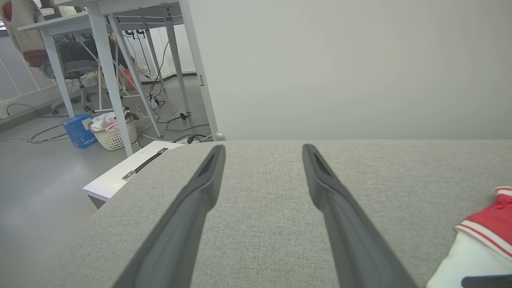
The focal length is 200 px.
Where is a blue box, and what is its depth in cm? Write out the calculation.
Location: (82, 137)
Edges: (75, 116), (88, 146)
Span in pixels = √((88 - 75)² + (146 - 116)²) = 33 px
Real span ≈ 21.2 cm
Distance from the camera = focal length × real span / span in pixels = 200 × 21.2 / 33 = 128.5 cm
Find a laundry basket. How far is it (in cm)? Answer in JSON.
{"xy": [109, 137], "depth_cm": 115.6}
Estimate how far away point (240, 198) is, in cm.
26.8
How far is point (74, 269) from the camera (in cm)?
21.3
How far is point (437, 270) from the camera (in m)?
0.162
